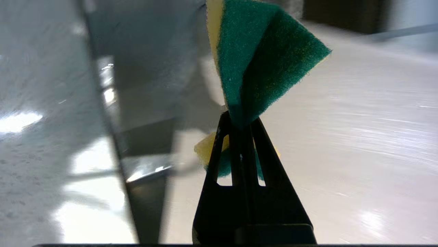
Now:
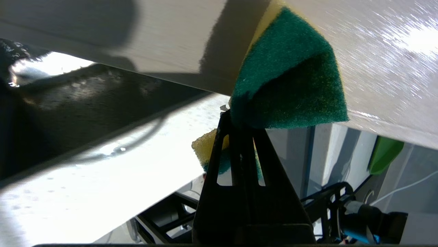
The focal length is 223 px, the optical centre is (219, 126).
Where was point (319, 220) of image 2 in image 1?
out of view
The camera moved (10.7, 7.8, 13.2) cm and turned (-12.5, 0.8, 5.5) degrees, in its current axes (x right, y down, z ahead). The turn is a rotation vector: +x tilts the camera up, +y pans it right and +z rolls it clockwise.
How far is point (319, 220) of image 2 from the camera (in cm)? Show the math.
Match in image 1: out of view, so can't triangulate
Estimated depth ≈ 52.2 cm
